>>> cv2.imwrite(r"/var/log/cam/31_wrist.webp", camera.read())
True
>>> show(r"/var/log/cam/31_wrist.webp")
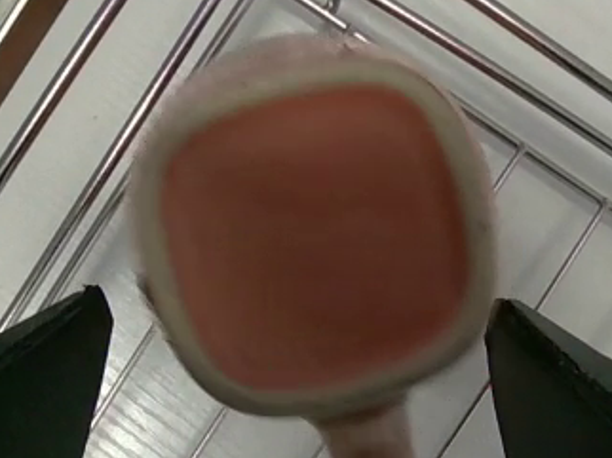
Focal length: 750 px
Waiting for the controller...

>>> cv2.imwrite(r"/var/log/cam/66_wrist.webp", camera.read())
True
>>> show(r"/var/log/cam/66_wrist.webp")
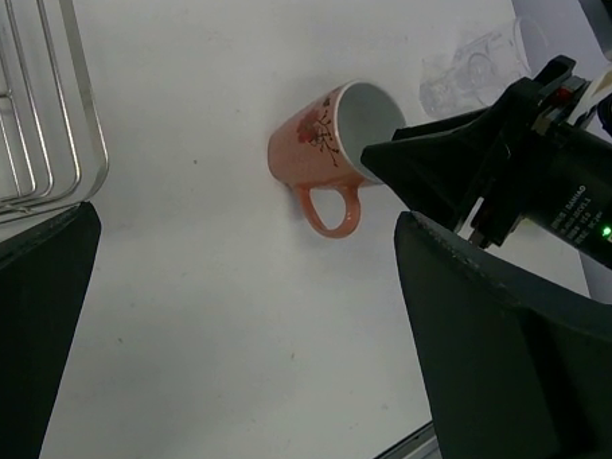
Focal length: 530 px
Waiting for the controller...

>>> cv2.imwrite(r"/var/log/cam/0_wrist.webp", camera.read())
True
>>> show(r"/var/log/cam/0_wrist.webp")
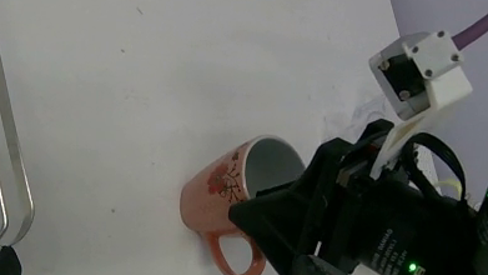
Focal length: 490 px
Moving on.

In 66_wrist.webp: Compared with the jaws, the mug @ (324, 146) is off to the right.
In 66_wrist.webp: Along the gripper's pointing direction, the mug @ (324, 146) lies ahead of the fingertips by 6.7 inches.
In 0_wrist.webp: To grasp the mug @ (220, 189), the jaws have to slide right.
